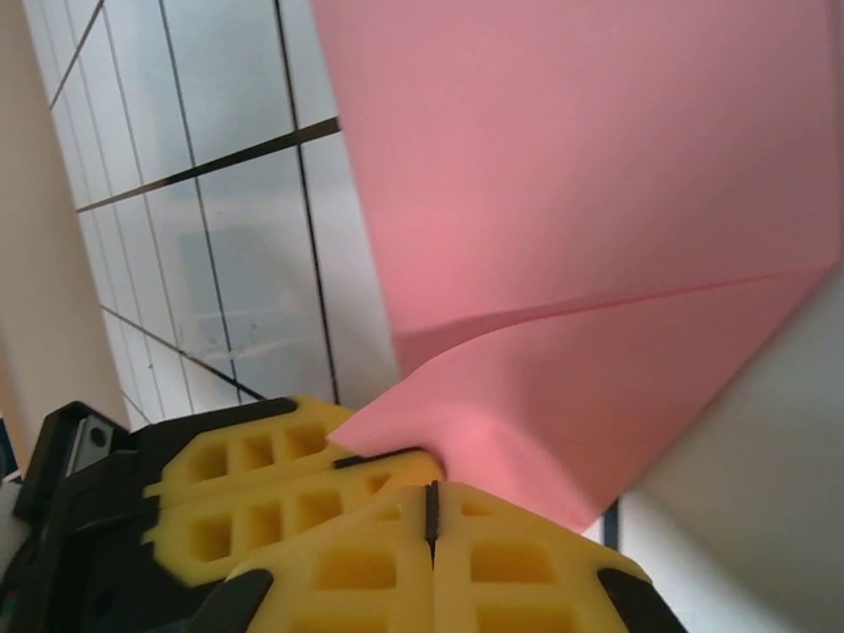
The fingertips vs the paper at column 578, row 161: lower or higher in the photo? In the photo, the fingertips appear lower than the paper at column 578, row 161.
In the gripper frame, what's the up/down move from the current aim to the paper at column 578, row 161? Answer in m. Offset is 0.058 m up.
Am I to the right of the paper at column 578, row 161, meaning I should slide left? No.
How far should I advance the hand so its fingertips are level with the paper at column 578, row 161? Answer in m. 0.020 m in the pointing direction.
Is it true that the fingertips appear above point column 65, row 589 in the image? Yes.
